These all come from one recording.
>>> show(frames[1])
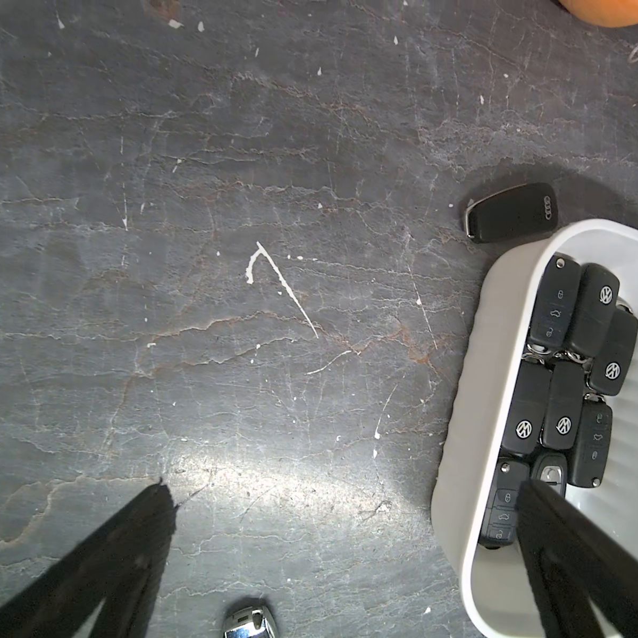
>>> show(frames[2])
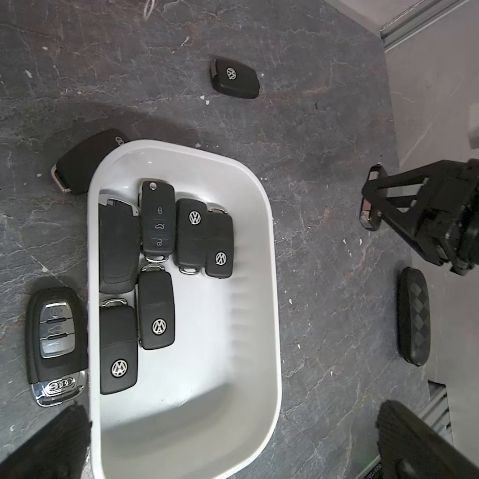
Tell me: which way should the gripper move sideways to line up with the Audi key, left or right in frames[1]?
right
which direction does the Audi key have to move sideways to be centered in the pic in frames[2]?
right
